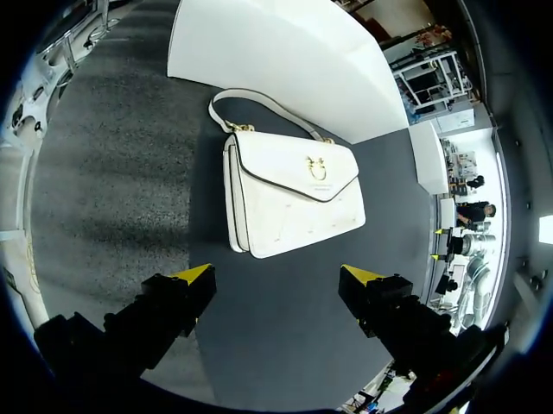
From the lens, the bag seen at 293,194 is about 0.196 m away.
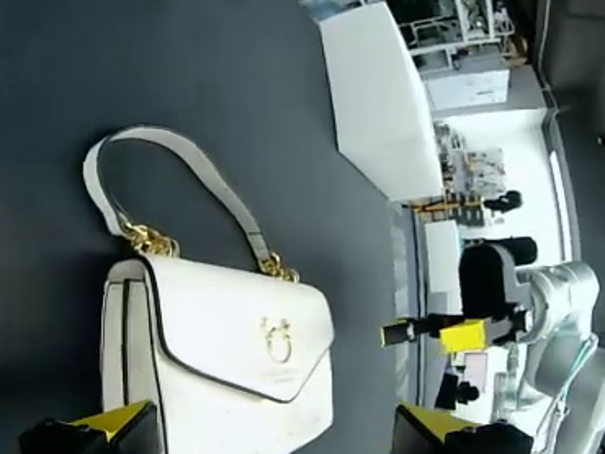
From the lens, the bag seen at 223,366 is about 0.174 m away.
